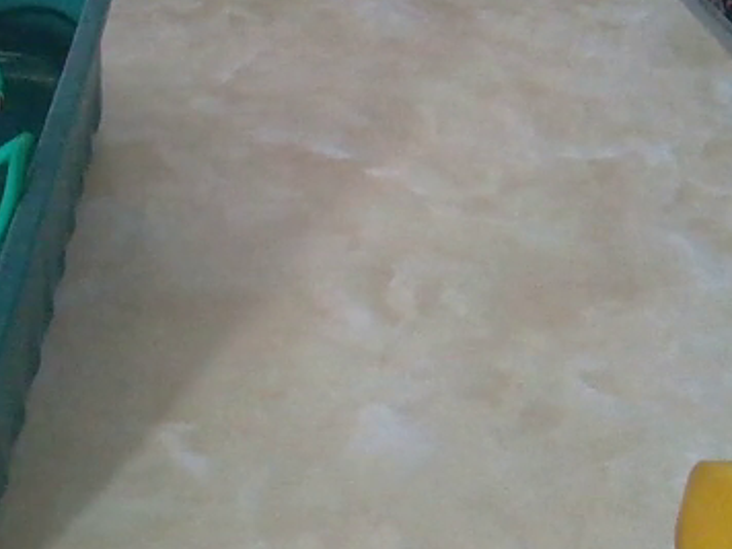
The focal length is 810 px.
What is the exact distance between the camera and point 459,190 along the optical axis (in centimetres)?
27.1

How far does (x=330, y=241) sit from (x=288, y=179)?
0.030 meters

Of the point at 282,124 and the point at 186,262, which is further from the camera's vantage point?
the point at 282,124

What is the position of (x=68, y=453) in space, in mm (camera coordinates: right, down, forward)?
(-71, 43, 191)

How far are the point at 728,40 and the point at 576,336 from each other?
0.657 feet

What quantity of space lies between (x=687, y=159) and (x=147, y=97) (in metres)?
0.195

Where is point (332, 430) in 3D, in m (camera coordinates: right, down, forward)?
(-0.009, 0.039, 0.206)

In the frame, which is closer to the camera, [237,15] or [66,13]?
[66,13]

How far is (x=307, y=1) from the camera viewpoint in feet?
1.108

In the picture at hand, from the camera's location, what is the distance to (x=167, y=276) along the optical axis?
0.756 feet

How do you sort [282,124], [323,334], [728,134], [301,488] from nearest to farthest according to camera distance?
[301,488] → [323,334] → [282,124] → [728,134]

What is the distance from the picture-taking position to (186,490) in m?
0.190

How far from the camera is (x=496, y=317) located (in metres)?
0.238

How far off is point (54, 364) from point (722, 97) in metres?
0.267

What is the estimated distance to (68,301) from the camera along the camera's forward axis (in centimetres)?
22.0

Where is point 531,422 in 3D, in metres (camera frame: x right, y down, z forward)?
(0.042, 0.037, 0.216)

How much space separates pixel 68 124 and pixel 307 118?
0.127 m

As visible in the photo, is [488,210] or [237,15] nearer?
[488,210]

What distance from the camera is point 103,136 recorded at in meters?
0.266

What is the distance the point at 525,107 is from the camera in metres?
0.305

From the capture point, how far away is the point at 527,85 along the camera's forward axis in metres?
0.316

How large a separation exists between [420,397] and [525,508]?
3.6 cm

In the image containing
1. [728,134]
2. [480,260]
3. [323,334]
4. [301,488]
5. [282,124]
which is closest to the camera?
[301,488]
